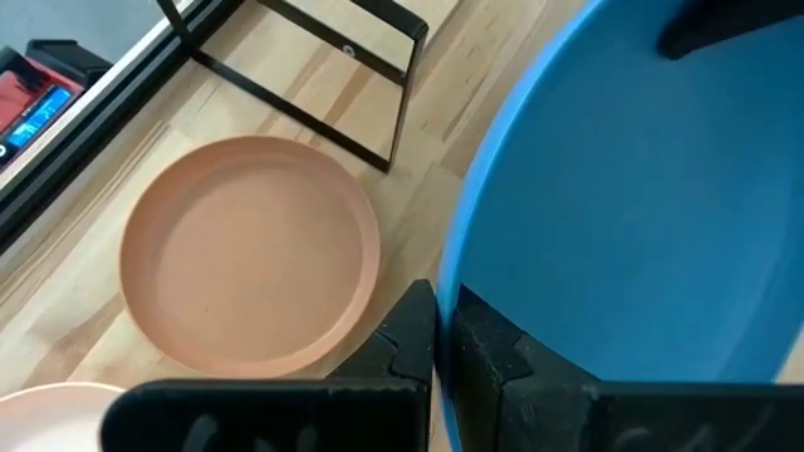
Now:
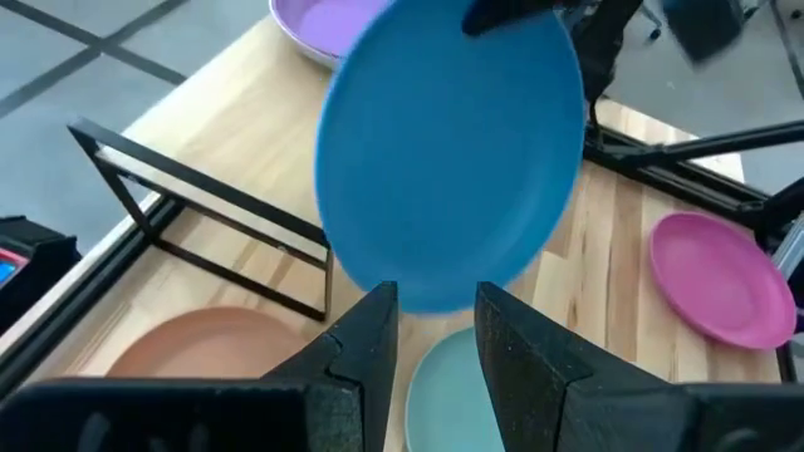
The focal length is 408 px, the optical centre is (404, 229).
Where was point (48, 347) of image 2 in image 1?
[83, 158]
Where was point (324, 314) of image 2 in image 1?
[389, 163]
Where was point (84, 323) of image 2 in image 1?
[120, 138]
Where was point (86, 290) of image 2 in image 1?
[118, 99]
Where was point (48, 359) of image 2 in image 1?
[85, 172]
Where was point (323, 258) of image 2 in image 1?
[404, 62]
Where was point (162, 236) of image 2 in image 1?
[204, 47]
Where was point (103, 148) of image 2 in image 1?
out of view
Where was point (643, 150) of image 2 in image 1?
out of view
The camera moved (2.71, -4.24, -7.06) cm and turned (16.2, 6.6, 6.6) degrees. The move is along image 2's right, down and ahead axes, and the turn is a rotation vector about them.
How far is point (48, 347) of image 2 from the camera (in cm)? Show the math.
Match in image 1: (83, 158)
Lens distortion: small
Without the rotation = (83, 158) rotated by (-16.2, -6.6, -6.6) degrees = (-2, 317)
Shift in x = -2 − 48 = -50 px
Pixels from centre = -2 − 404 = -406 px
Depth = (focal length × move right − pixels from centre × move ahead) ÷ shift = (408 × 2.71 − (-406) × (-7.06)) ÷ (-50) = (1105.68 − 2866.36) ÷ (-50) = -1760.68 ÷ (-50) = 35.2 cm
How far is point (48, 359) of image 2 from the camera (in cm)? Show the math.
Match in image 1: (85, 172)
Lens distortion: small
Without the rotation = (85, 172) rotated by (-16.2, -6.6, -6.6) degrees = (-2, 333)
Shift in x = -2 − 48 = -50 px
Pixels from centre = -2 − 404 = -406 px
Depth = (focal length × move right − pixels from centre × move ahead) ÷ shift = (408 × 2.71 − (-406) × (-7.06)) ÷ (-50) = (1105.68 − 2866.36) ÷ (-50) = -1760.68 ÷ (-50) = 35.2 cm
